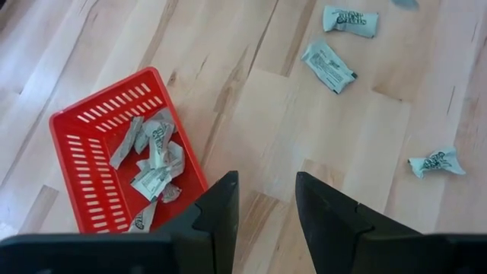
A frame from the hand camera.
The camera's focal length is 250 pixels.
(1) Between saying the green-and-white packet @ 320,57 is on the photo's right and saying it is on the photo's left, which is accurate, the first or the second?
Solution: The first
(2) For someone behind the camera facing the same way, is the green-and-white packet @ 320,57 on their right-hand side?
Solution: Yes
